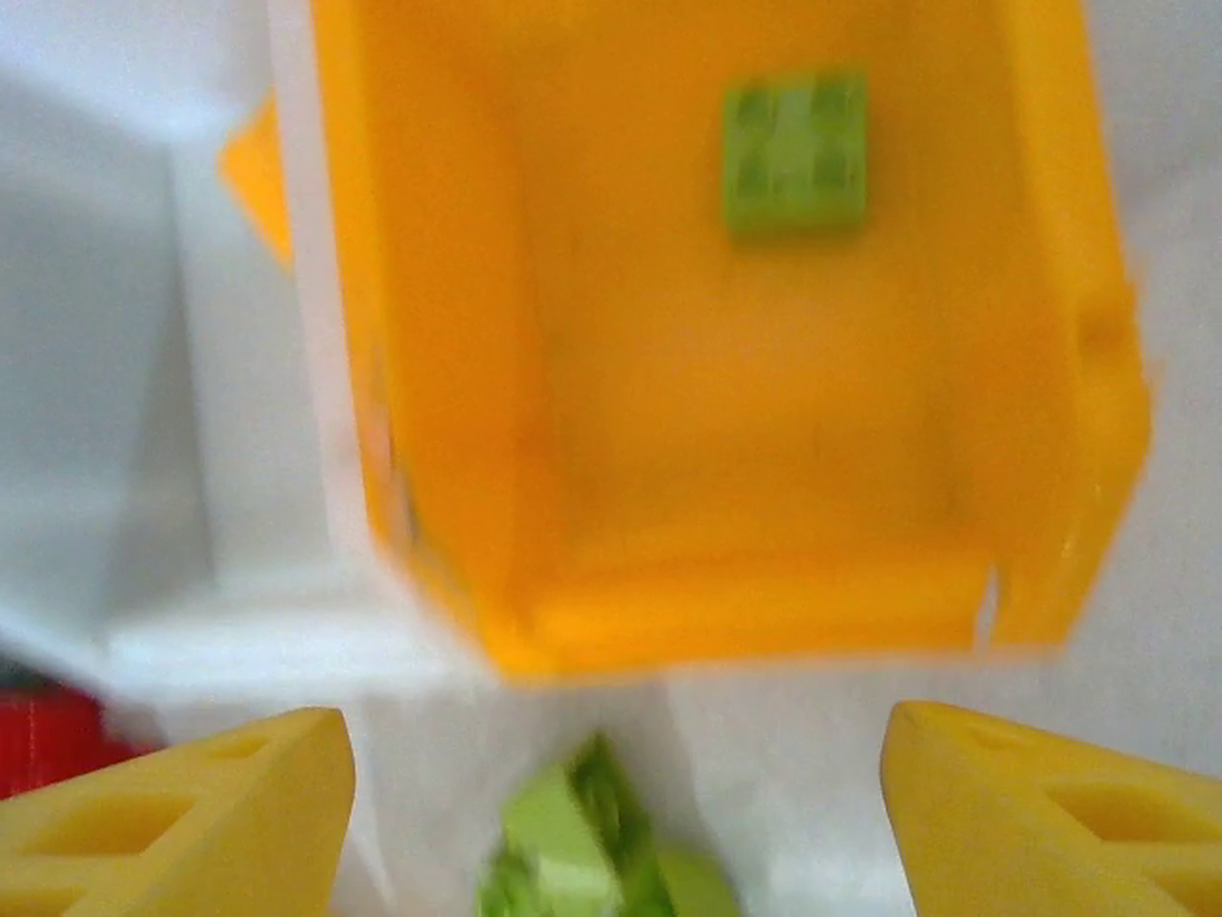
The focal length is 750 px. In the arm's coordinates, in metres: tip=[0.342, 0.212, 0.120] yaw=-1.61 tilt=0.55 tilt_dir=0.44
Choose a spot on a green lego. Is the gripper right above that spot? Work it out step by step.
Green lego: at (793, 155)
Going straight down, the gripper lands at: (696, 637)
Error right in the picture ≈ 0.021 m
Error up in the picture ≈ 0.104 m
Picture right, in the arm's axes = (cos(yaw), sin(yaw)) = (cos(-1.61), sin(-1.61)) = (-0.039, -0.999)
Picture up, in the arm's axes = (-sin(yaw), cos(yaw)) = (0.999, -0.039)
Move = error right × picture right + error up × picture up = 0.021 × (-0.039, -0.999) + 0.104 × (0.999, -0.039) = (0.103, -0.025) m
New position = tip + move = (0.342, 0.212) + (0.103, -0.025) = (0.445, 0.187) m
Distance to move = √(0.103² + (-0.025)²) = 0.106 m
Lined up (within 0.02 m)? 0.106 ≥ 0.02, so no
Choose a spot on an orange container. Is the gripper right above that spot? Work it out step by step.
Orange container: at (461, 344)
Going straight down, the gripper lands at: (696, 637)
Error right in the picture ≈ -0.046 m
Error up in the picture ≈ 0.061 m
Picture right, in the arm's axes = (cos(yaw), sin(yaw)) = (cos(-1.61), sin(-1.61)) = (-0.039, -0.999)
Picture up, in the arm's axes = (-sin(yaw), cos(yaw)) = (0.999, -0.039)
Move = error right × picture right + error up × picture up = -0.046 × (-0.039, -0.999) + 0.061 × (0.999, -0.039) = (0.063, 0.044) m
New position = tip + move = (0.342, 0.212) + (0.063, 0.044) = (0.405, 0.256) m
Distance to move = √(0.063² + 0.044²) = 0.077 m
Lined up (within 0.02 m)? 0.077 ≥ 0.02, so no
